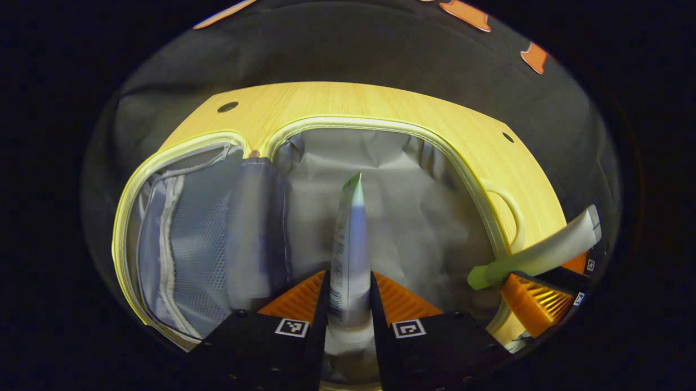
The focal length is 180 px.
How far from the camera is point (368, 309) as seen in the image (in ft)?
0.299

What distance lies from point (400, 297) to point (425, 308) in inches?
0.77

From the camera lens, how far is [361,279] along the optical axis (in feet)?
0.324

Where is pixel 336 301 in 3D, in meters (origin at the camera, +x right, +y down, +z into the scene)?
(-0.008, 0.075, 0.093)

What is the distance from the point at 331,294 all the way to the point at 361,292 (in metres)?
0.020

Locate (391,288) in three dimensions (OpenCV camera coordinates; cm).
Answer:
(2.9, 7.0, 10.1)

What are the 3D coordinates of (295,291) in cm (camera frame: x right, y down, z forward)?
(-3.3, 6.8, 9.2)

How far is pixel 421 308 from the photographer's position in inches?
2.86

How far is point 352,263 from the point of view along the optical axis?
0.100 metres

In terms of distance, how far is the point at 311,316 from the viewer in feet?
0.226

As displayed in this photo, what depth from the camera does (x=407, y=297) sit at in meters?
0.087

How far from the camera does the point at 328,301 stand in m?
0.092

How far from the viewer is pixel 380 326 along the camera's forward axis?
62 mm

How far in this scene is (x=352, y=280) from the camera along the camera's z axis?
0.318 ft
